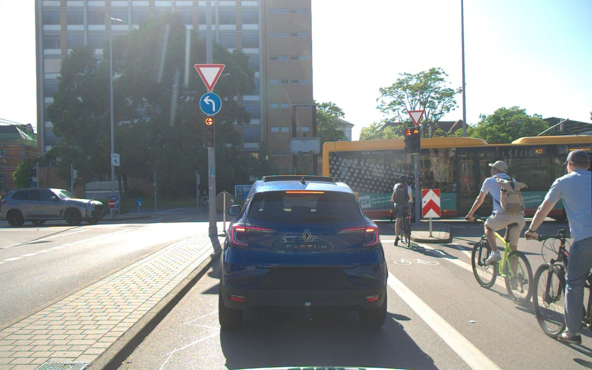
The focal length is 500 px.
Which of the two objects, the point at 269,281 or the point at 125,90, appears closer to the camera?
the point at 269,281

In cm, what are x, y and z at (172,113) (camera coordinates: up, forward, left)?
(654, 4947, 1280)

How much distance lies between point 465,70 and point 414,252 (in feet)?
57.0

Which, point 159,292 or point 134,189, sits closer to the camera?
point 159,292

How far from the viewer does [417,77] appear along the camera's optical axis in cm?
6987

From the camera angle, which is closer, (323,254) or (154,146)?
(323,254)

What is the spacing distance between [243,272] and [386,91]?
67.2 m

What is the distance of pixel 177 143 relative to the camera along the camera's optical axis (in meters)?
52.6

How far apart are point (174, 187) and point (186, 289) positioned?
46231mm

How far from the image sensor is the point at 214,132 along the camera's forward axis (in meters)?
53.5

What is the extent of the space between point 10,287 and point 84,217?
685 inches

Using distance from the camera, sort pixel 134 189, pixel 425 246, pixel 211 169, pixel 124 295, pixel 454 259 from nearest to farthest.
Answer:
1. pixel 124 295
2. pixel 454 259
3. pixel 425 246
4. pixel 211 169
5. pixel 134 189

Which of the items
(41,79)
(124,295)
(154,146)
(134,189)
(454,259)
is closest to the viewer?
(124,295)

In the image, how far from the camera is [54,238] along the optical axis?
54.0 feet

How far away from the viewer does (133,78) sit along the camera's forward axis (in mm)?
50927

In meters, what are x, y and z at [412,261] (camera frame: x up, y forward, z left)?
(-1.51, 9.88, -2.22)

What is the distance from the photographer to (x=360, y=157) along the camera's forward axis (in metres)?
21.8

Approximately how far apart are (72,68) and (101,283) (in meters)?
49.0

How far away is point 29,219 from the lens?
24.1m

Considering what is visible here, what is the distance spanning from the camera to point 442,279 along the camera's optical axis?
811 centimetres

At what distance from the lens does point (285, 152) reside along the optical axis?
262ft

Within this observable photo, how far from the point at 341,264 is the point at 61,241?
42.4 ft

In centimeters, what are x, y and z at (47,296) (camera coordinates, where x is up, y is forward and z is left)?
(-152, 693, 352)
